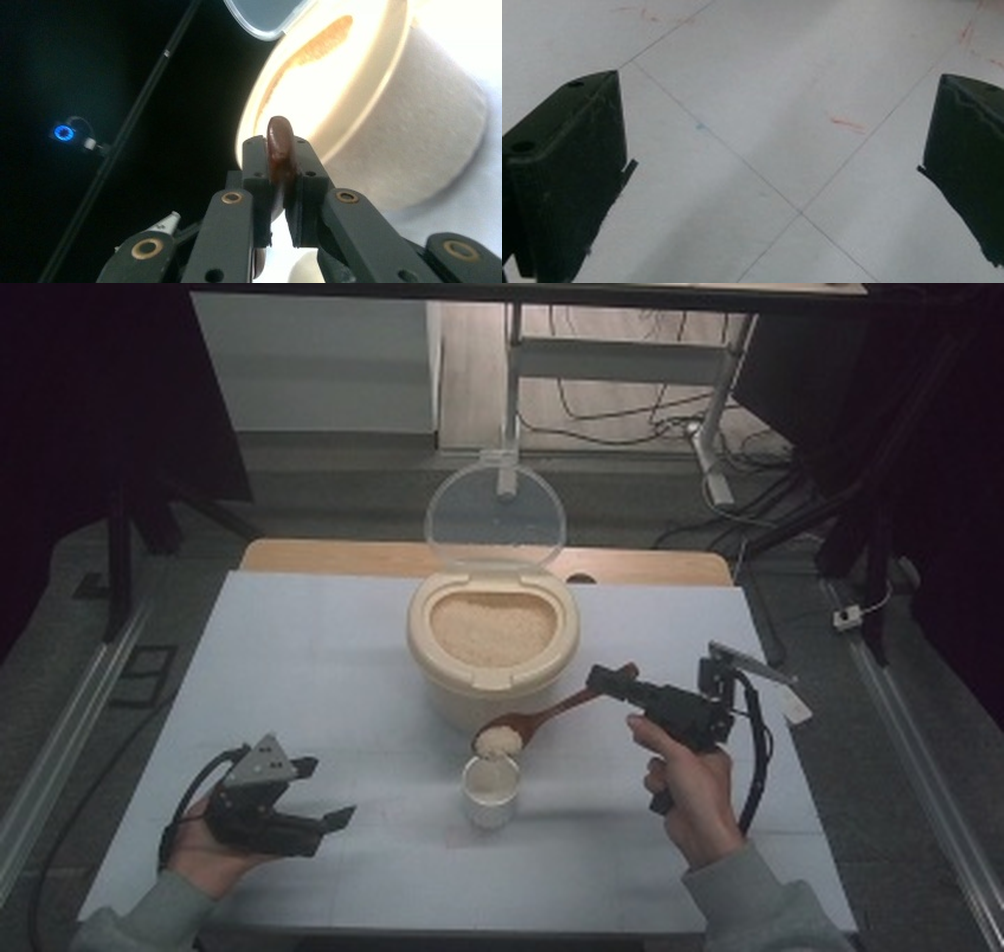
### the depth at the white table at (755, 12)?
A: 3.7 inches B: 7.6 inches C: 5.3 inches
B

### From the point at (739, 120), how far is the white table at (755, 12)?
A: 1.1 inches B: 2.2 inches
B

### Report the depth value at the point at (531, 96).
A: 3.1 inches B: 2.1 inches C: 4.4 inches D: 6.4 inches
D

